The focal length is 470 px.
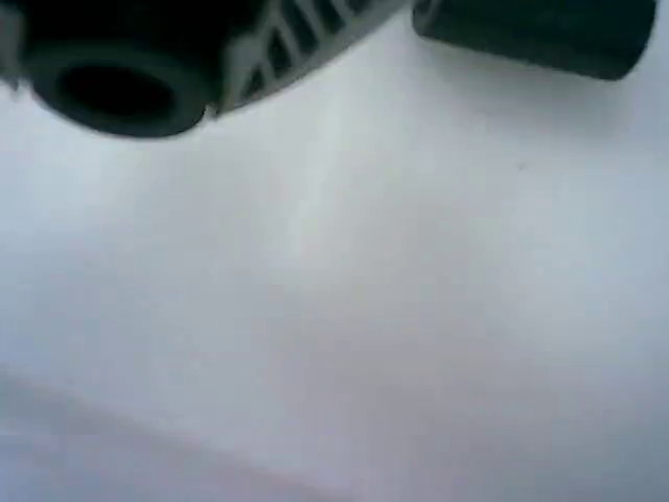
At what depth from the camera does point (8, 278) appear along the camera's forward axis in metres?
0.17

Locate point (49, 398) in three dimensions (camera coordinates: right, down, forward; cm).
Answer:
(-11.4, 5.7, 18.2)

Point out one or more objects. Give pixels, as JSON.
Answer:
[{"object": "black sleeve", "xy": [116, 88]}]

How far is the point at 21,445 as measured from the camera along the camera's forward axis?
0.609ft

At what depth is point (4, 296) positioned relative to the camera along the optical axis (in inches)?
6.85

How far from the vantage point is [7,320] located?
17.6 centimetres

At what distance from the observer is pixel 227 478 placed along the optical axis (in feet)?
0.61

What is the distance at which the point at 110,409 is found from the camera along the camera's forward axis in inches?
7.16

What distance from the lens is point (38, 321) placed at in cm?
17.6

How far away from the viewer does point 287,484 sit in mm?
187

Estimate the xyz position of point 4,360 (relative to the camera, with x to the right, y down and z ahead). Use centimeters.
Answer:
(-13.0, 4.1, 17.9)
